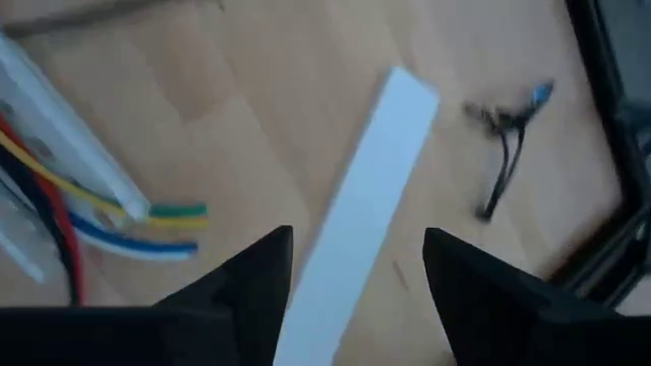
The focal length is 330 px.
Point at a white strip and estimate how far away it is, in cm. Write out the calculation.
Position in the image: (371, 193)
Endpoints: (327, 212), (384, 237)
Size in pixels = sqrt((384 - 327)**2 + (237 - 212)**2) = 62 px
Real size ~ 5.0 cm
Distance from the camera = focal length * real size / size in pixels = 330 * 5.0 / 62 = 26.6 cm
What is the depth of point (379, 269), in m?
0.26
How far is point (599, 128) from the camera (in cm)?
35.7
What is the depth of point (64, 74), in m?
0.19
